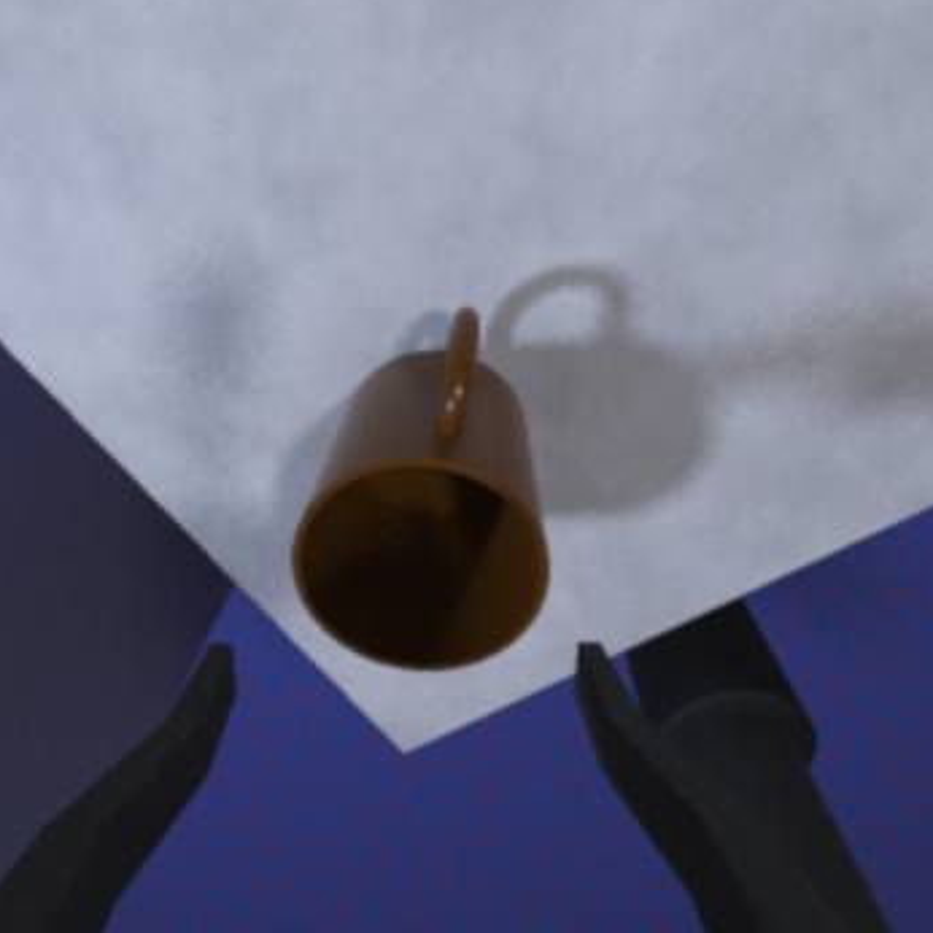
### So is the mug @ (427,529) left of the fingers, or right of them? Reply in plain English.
The lateral correction needed for the mug @ (427,529) is to the right.

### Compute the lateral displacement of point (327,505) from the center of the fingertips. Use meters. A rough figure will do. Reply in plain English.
The side offset from the fingertips to point (327,505) works out to 0.03 m to the left.

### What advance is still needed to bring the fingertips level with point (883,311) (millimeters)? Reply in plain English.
Along the gripper's pointing direction, point (883,311) lies ahead of the fingertips by 146 mm.

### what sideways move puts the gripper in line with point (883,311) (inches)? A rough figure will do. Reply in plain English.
The sideways correction needed to align the end effector with point (883,311) is 8 in to the right.

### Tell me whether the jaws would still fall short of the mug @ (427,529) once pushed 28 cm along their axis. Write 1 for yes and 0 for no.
0

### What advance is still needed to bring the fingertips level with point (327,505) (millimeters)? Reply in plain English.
The remaining forward travel before the fingers are even with point (327,505) is 116 mm.

